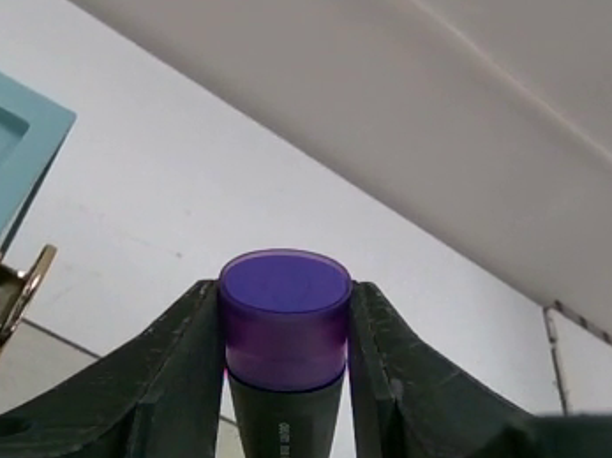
How far do the arm's fingertips sit from the dark marker near (283, 317)?
Answer:
0.9 inches.
